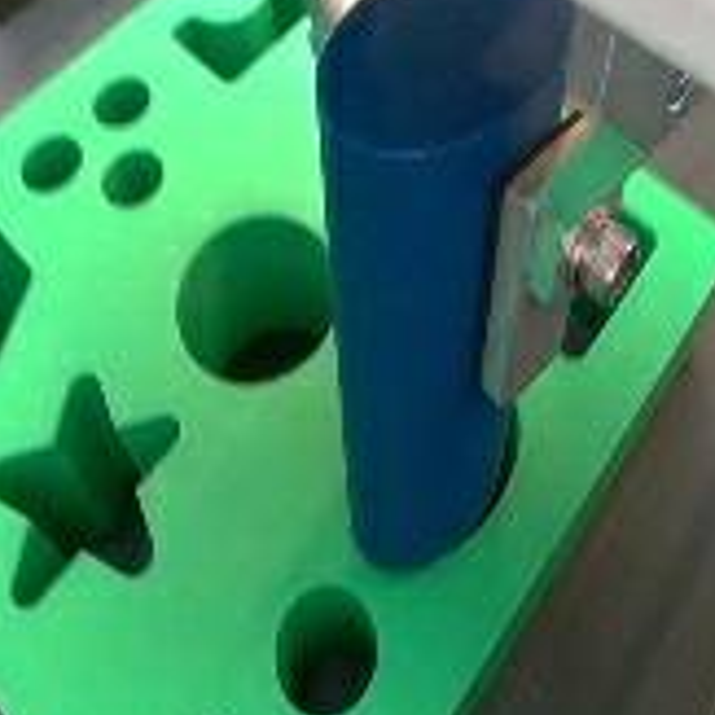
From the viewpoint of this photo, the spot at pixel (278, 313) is twenty-seven centimetres away.
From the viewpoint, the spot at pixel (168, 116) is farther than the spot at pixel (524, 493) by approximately seven centimetres.
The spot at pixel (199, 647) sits eighteen centimetres from the camera.
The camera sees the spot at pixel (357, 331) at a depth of fifteen centimetres.
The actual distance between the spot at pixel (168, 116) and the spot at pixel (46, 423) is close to ten centimetres.
